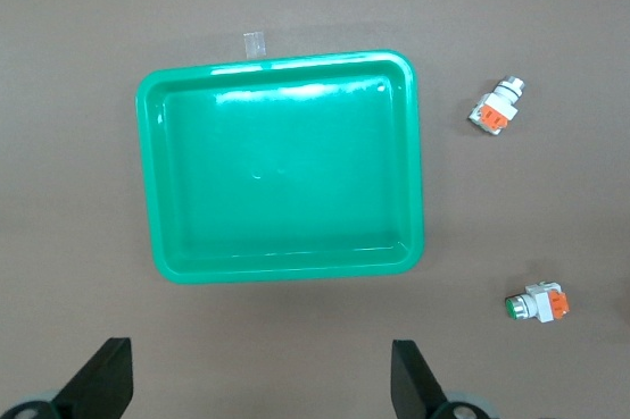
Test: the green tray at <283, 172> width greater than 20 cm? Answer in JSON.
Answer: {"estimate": true}
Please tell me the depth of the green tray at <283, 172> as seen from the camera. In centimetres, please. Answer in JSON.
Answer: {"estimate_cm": 55.1}
